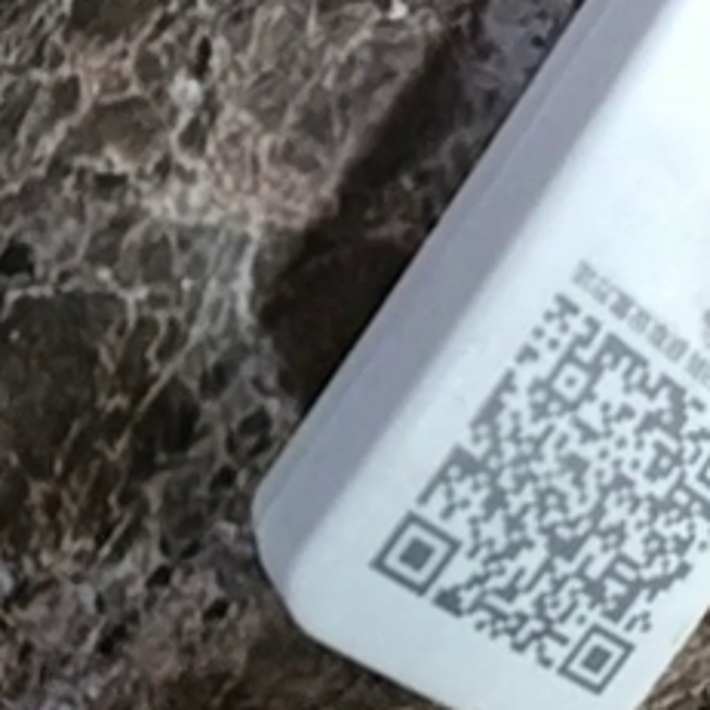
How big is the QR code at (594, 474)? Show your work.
Actual size ~ 2.6 cm
Opposite edges: (485, 632), (675, 359)
Size in pixels = sqrt((675 - 485)**2 + (632 - 359)**2) = 333 px
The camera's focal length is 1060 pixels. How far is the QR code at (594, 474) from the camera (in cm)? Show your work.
Distance = focal length * actual size / size in pixels = 1060 * 2.6 / 333 = 8.3 cm
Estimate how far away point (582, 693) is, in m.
0.081
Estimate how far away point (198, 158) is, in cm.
9.2
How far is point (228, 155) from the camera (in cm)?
9.3
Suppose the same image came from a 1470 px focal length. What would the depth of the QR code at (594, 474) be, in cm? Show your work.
Distance = focal length * actual size / size in pixels = 1470 * 2.6 / 333 = 11.5 cm
